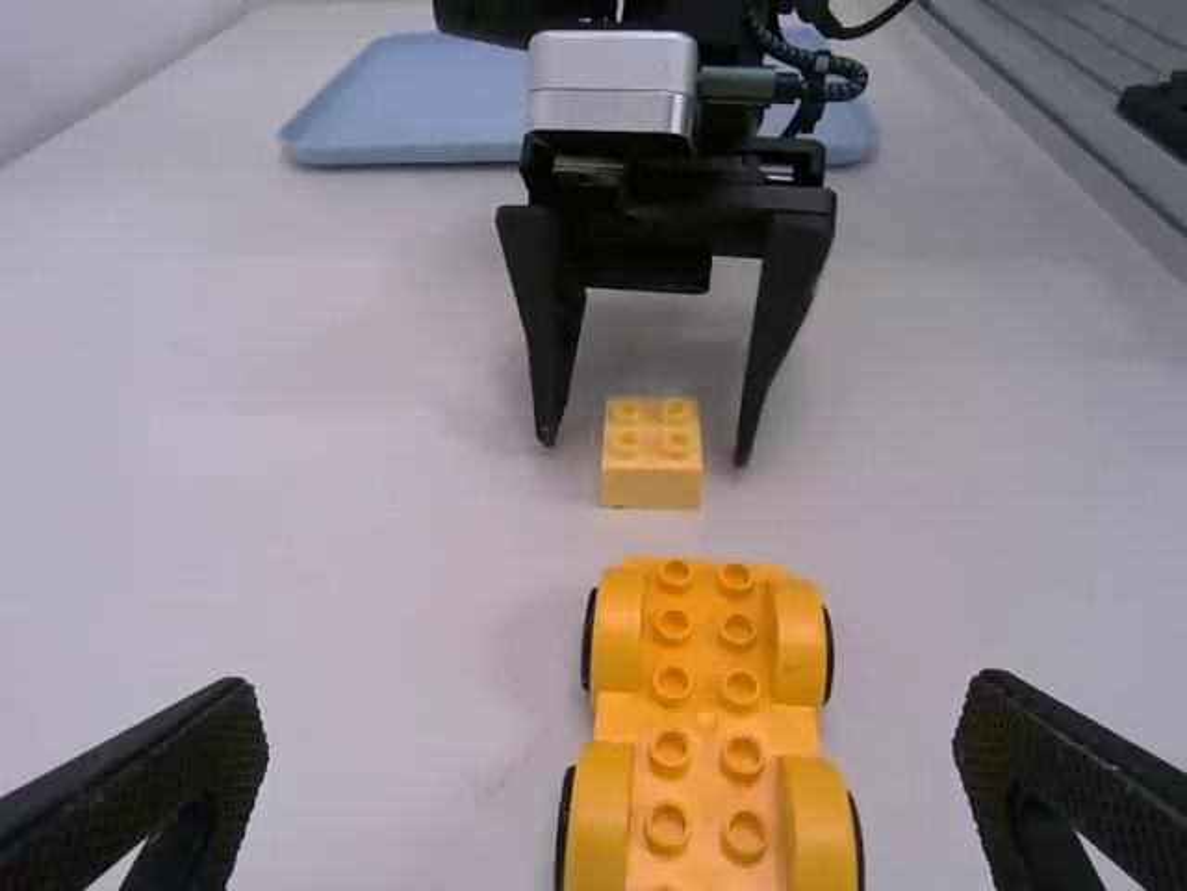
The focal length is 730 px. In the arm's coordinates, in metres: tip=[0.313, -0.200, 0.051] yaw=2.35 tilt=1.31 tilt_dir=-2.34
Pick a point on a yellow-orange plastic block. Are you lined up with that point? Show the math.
Yellow-orange plastic block: pixel (653, 468)
Going straight down, the gripper lands at: (639, 881)
Offset right in the picture ≈ 0.008 m
Offset up in the picture ≈ 0.122 m
Picture right, in the arm's axes = (cos(yaw), sin(yaw)) = (cos(2.35), sin(2.35)) = (-0.703, 0.711)
Picture up, in the arm's axes = (-sin(yaw), cos(yaw)) = (-0.711, -0.703)
Move = offset right · picture right + offset up · picture up = 0.008 · (-0.703, 0.711) + 0.122 · (-0.711, -0.703) = (-0.092, -0.080) m
Goal = tip + move = (0.313, -0.200) + (-0.092, -0.080) = (0.221, -0.280) m
Distance to move = √((-0.092)² + (-0.080)²) = 0.122 m
Lined up (within 0.02 m)? 0.122 ≥ 0.02, so no
